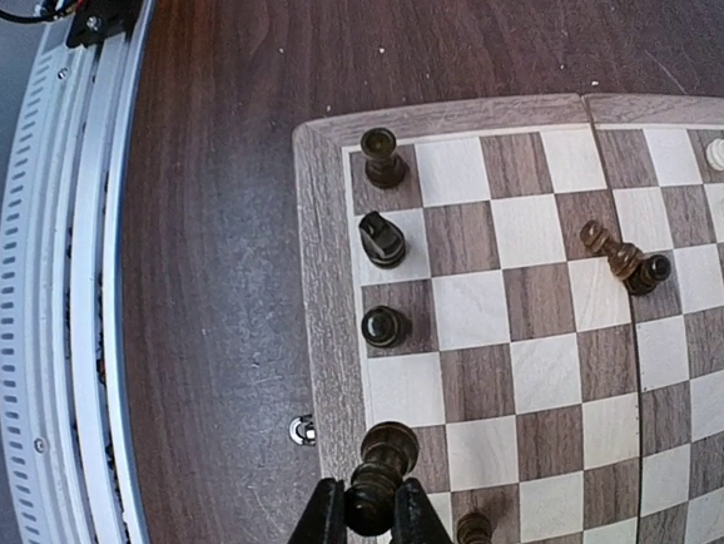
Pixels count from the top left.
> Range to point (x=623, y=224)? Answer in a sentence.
From the lens, point (x=623, y=224) is about 16.6 cm away.
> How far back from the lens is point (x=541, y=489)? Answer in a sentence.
Point (x=541, y=489) lies at roughly 15.5 cm from the camera.
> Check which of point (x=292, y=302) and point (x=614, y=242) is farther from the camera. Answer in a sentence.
Measured from the camera, the farther of point (x=292, y=302) and point (x=614, y=242) is point (x=292, y=302).
